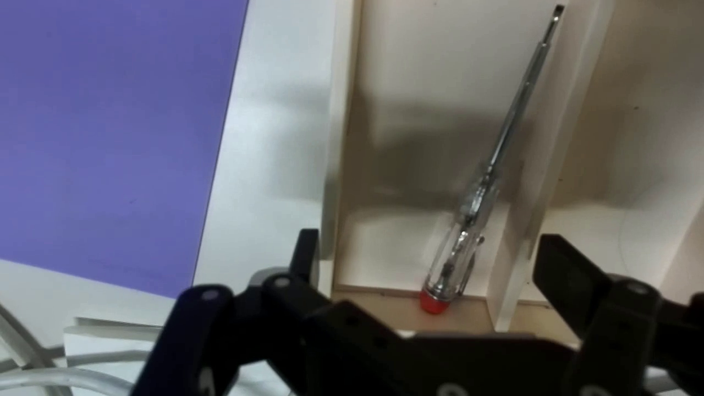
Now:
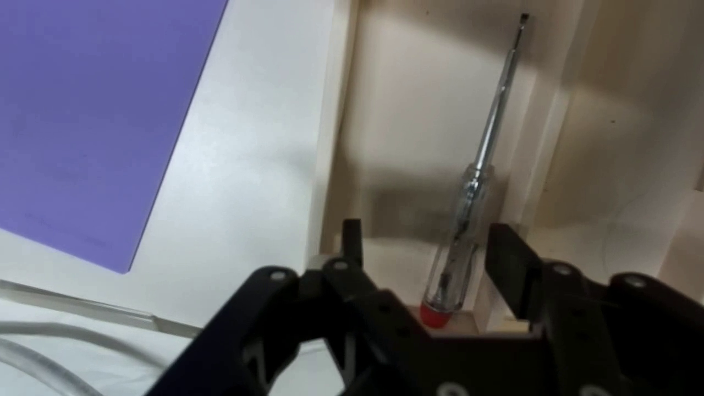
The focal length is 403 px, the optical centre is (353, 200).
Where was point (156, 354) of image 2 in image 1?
hidden
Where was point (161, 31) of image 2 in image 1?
[180, 74]
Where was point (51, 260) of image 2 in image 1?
[118, 296]
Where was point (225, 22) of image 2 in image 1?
[241, 55]
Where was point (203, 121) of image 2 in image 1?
[234, 154]
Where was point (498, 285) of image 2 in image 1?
on the gripper
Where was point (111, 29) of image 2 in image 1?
[133, 80]
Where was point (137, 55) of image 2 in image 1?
[162, 100]
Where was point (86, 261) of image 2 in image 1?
[148, 293]
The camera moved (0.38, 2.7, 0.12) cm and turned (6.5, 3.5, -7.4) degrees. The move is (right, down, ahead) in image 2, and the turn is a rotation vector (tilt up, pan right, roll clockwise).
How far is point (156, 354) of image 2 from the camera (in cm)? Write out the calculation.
In image 1: hidden, so can't triangulate
Depth ≈ 20.7 cm
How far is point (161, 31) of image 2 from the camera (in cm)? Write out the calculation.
In image 1: (180, 74)
Lens distortion: small
Without the rotation = (180, 74) rotated by (-6.5, -3.5, 7.4) degrees = (171, 97)
Parallax in y = 97 - 31 = 66 px
Pixels from centre = 97 - 200 = -103 px
Depth = (focal length · move down - pixels from centre · move ahead) / parallax = (403 · 2.7 - (-103) · 0.12) / 66 = (1088.1 - (-12.36)) / 66 = 1100.46 / 66 = 16.7 cm
